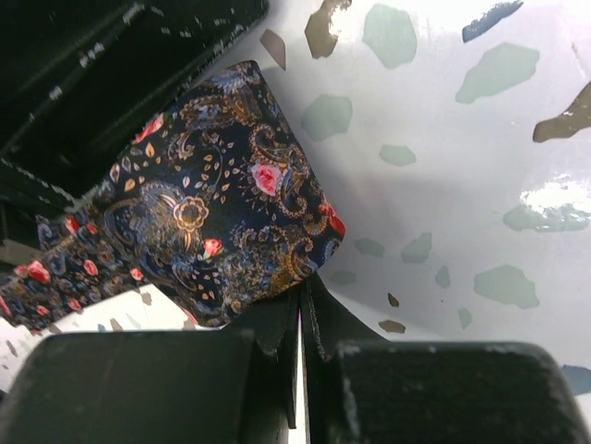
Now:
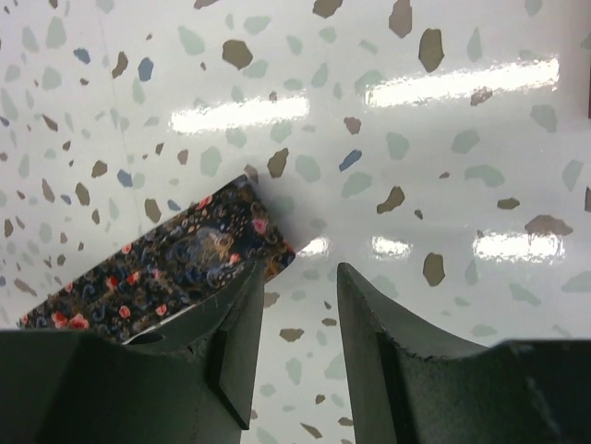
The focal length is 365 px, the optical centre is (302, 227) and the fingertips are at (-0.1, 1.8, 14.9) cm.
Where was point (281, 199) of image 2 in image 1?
[325, 104]
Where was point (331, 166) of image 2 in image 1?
[444, 32]
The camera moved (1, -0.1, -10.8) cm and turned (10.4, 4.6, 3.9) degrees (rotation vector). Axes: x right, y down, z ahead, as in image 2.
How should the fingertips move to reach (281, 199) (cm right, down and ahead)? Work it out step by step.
Same point in image 1: (325, 104)
Lens distortion: small
Corrected for the turn = (325, 104) rotated by (-10.4, -4.6, -3.9) degrees = (289, 174)
Disparity in y = 174 - 199 = -25 px
Pixels from centre = 174 - 227 = -53 px
Depth = (focal length * move down - pixels from centre * move ahead) / disparity = (365 * (-0.1) - (-53) * (-10.8)) / (-25) = (-36.5 - 572.4) / (-25) = -608.9 / (-25) = 24.4 cm
Right of the camera = (x - centre x) * depth / focal length = (281 - 302) * 24.4 / 365 = -1.4 cm
Down from the camera = (y - centre y) * depth / focal length = (199 - 227) * 24.4 / 365 = -1.9 cm
Offset = (right, down, depth) - fingertips = (-1.4, -1.9, 24.4) - (-0.1, 1.8, 14.9) = (-1.3, -3.7, 9.5) cm
Would the fingertips close on that exact spot? no
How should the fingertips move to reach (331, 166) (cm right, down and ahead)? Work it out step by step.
Same point in image 1: (444, 32)
Lens distortion: small
Corrected for the turn = (444, 32) rotated by (-10.4, -4.6, -3.9) degrees = (392, 107)
Disparity in x = 392 - 331 = 61 px
Pixels from centre = 392 - 302 = 90 px
Depth = (focal length * move right - pixels from centre * move ahead) / disparity = (365 * 1 - 90 * (-10.8)) / 61 = (365 - (-972)) / 61 = 1337 / 61 = 21.9 cm
Right of the camera = (x - centre x) * depth / focal length = (331 - 302) * 21.9 / 365 = 1.7 cm
Down from the camera = (y - centre y) * depth / focal length = (166 - 227) * 21.9 / 365 = -3.7 cm
Offset = (right, down, depth) - fingertips = (1.7, -3.7, 21.9) - (-0.1, 1.8, 14.9) = (1.8, -5.5, 7.0) cm
Would the fingertips close on that exact spot? no
